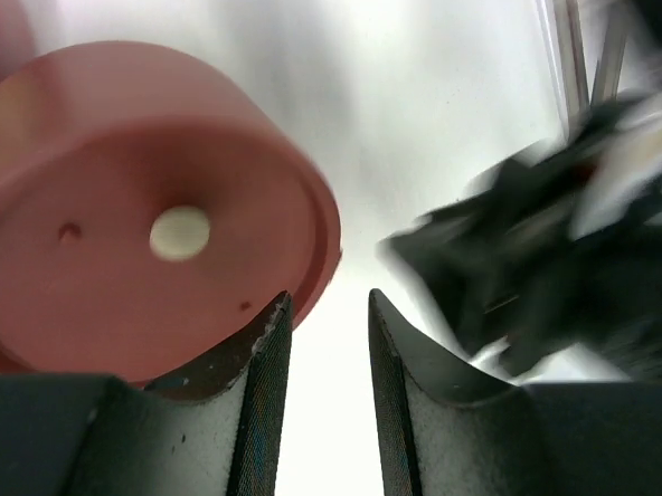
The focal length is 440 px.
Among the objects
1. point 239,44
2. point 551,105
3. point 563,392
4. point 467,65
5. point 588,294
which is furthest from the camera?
point 551,105

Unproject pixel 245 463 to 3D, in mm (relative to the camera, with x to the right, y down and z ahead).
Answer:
(-14, 36, 73)

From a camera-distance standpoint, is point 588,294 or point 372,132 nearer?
point 588,294

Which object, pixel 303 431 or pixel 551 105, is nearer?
pixel 303 431

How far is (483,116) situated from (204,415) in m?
0.34

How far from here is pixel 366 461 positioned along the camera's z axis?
342 mm

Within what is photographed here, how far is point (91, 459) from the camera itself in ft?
0.11

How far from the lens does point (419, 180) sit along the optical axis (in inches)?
12.99

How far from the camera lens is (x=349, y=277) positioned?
31.8cm

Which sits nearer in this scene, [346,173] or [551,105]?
[346,173]

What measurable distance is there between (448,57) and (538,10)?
9.7 centimetres

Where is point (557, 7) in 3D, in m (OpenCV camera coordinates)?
(0.187, -0.199, 0.357)

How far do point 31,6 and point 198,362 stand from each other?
0.822ft

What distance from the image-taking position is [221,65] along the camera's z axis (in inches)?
10.65

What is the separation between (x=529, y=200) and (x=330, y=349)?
0.672 ft

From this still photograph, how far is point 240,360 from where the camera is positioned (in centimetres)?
8.7

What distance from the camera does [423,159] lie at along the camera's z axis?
32.9 centimetres

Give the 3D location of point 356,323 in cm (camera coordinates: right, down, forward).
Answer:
(1.8, 5.6, 32.4)

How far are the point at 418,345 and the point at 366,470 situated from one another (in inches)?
11.49

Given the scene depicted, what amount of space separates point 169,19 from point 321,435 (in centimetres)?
29.7

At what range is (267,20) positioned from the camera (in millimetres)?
277

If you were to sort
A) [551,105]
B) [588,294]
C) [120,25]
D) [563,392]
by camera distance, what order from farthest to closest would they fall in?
[551,105] → [120,25] → [588,294] → [563,392]

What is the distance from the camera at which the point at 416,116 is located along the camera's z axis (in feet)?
1.06
